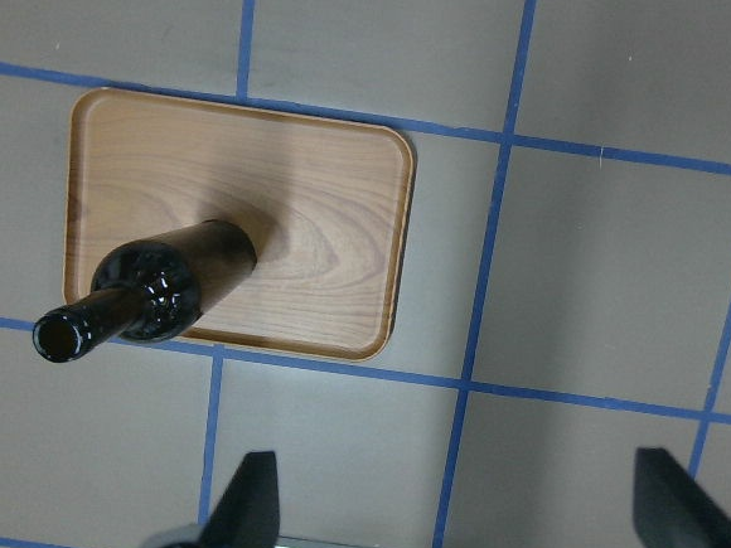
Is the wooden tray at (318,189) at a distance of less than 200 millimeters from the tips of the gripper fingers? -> no
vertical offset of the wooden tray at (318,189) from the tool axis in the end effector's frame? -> up by 76 millimeters
